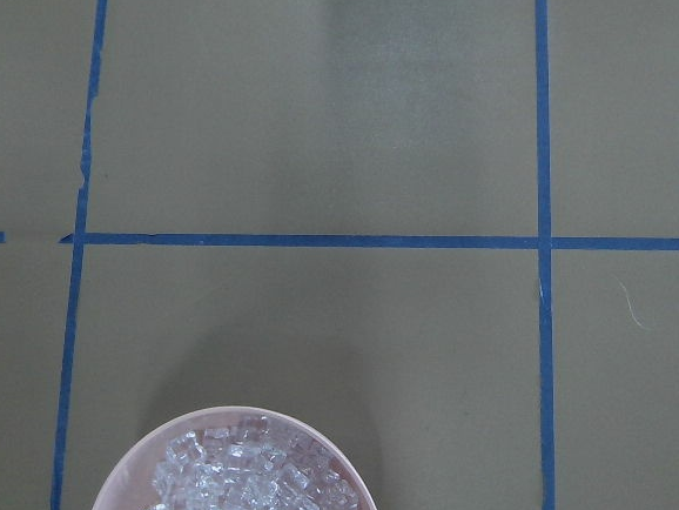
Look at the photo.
the spot at (543, 81) depth from viewpoint - 46.5 centimetres.
viewer distance to the ice at (250, 489) - 39.9 centimetres.
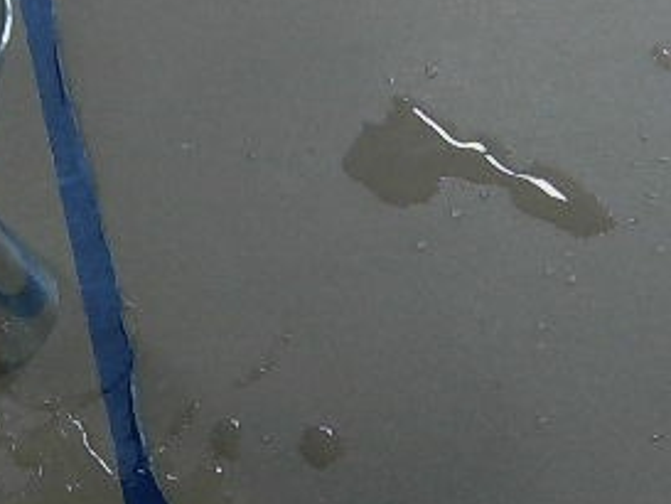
the spot at (52, 436) depth from viewpoint - 28.1 centimetres.
viewer distance to the spot at (121, 389) - 28.9 centimetres.
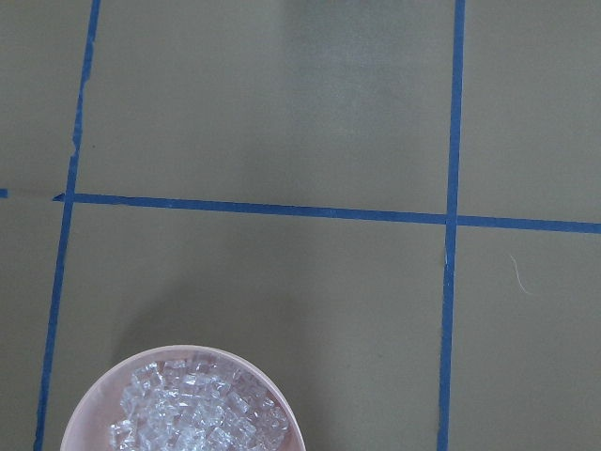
the spot at (369, 396) depth from viewpoint - 42.7 centimetres.
viewer distance to the spot at (460, 241) - 43.6 centimetres.
